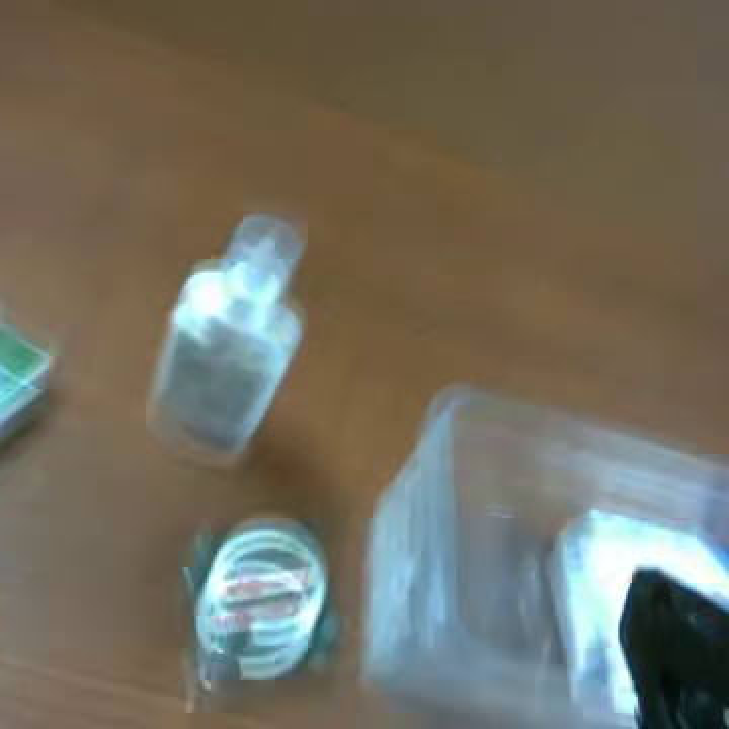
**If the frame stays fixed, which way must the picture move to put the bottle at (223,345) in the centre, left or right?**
right

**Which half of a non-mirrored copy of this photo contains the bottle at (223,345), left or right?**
left

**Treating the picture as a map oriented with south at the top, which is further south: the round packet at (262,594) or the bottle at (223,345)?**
the bottle

